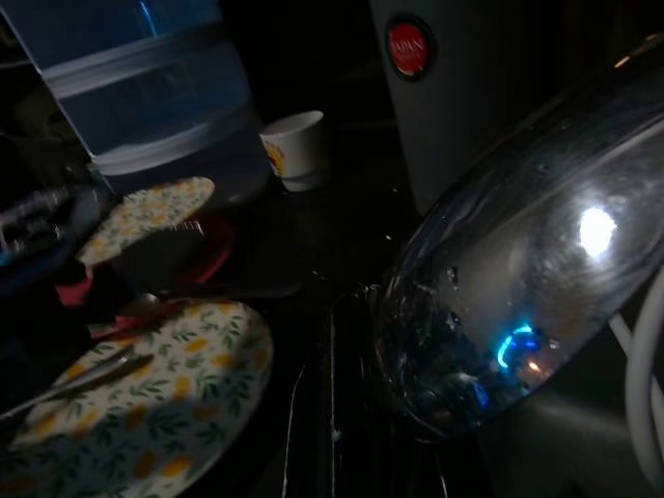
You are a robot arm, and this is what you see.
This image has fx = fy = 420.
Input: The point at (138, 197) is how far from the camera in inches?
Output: 20.2 in
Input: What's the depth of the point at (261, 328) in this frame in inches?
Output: 12.8 in
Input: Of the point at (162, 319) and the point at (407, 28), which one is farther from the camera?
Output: the point at (162, 319)
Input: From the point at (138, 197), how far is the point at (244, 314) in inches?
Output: 10.2 in
